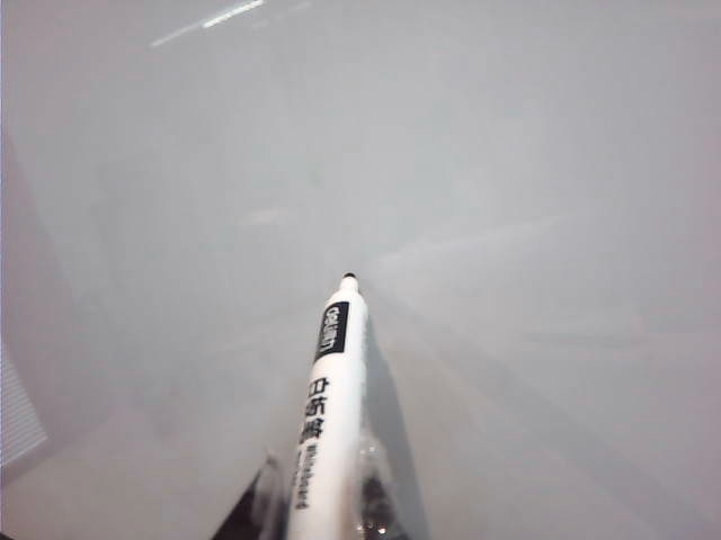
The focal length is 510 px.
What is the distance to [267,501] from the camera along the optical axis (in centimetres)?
8.4

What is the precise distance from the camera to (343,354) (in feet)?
0.42

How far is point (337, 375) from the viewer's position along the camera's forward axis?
0.396ft

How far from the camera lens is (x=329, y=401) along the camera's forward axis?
0.372 feet
